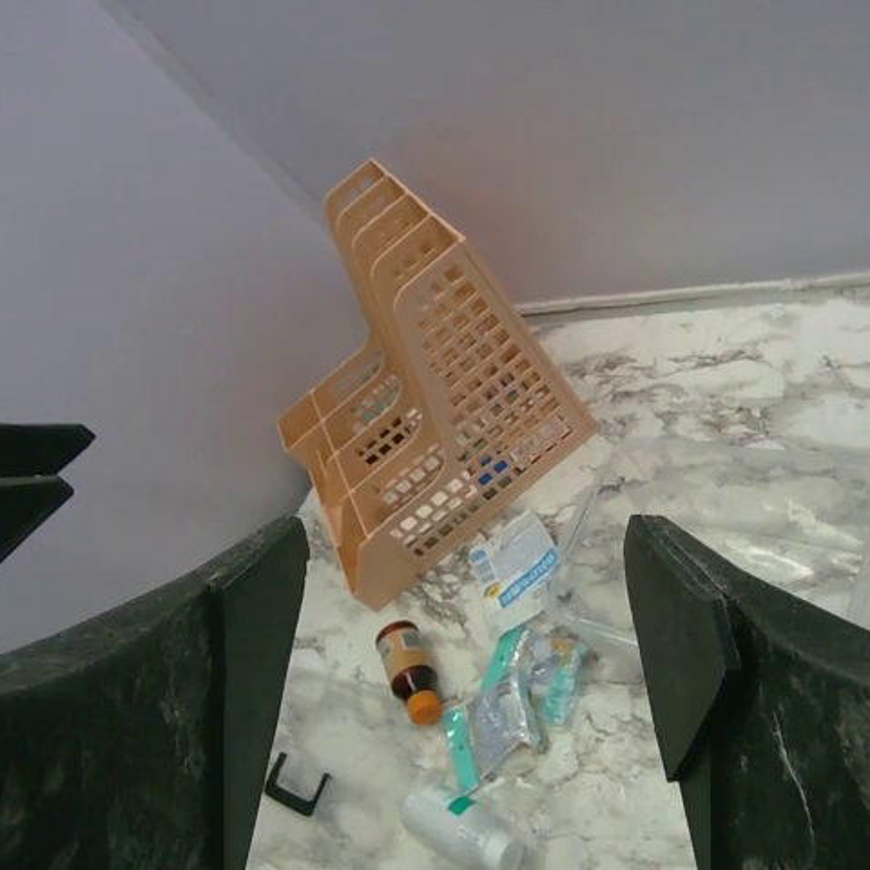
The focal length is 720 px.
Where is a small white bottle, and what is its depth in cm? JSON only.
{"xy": [448, 823], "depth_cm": 54.8}
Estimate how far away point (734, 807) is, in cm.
8.6
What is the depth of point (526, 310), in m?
0.971
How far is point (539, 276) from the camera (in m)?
0.932
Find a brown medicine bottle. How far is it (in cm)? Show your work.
Location: (399, 644)
Endpoints: (392, 625), (429, 723)
Span in the image = √((429 − 392)² + (723 − 625)²) = 105 px
True span ≈ 10.0 cm
Depth = focal length × true span ÷ span in the image = 720 × 10.0 ÷ 105 = 68.6 cm
